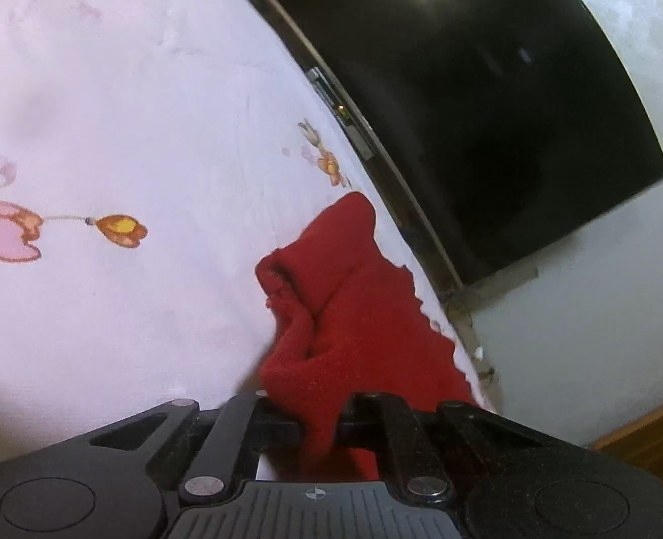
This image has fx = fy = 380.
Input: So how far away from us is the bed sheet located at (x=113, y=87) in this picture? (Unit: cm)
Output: 11.4 centimetres
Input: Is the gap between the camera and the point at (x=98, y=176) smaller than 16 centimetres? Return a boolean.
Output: True
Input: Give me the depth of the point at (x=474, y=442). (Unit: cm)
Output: 7.1 centimetres
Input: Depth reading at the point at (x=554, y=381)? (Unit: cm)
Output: 118.9 centimetres
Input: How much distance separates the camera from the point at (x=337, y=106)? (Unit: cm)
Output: 86.0 centimetres
